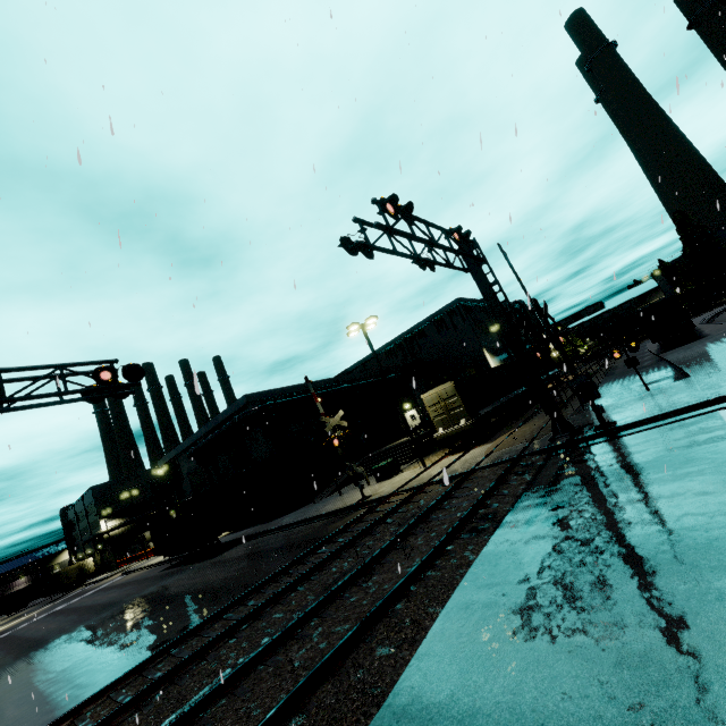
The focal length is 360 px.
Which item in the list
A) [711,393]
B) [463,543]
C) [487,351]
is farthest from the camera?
[487,351]

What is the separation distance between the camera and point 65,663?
45.9ft

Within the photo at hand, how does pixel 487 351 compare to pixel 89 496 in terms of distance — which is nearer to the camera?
pixel 487 351

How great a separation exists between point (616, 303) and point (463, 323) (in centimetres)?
4822

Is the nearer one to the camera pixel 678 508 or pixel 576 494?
pixel 678 508

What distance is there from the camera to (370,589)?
815 cm

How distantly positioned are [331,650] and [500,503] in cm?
625

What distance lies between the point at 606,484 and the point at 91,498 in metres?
83.4

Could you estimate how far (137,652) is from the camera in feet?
37.0

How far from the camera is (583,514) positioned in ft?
24.5

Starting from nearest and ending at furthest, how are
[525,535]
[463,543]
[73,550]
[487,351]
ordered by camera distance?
[525,535], [463,543], [487,351], [73,550]

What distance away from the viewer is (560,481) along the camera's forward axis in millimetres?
10016

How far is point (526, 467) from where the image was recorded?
41.1 ft

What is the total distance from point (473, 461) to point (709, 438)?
376 inches

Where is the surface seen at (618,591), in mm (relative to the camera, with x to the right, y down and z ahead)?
(3402, 3040, 4828)

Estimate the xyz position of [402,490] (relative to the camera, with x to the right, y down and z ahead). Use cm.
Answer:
(190, 620, 1762)

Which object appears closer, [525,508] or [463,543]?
[463,543]

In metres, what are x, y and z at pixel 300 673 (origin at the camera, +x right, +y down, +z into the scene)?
(-1.04, 5.11, 5.98)

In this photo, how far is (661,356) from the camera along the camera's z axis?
25344mm

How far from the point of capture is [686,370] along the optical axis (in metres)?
16.4

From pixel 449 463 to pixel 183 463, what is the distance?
3589 centimetres

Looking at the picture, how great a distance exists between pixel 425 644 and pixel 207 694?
12.6 ft

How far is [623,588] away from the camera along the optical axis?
4852 millimetres
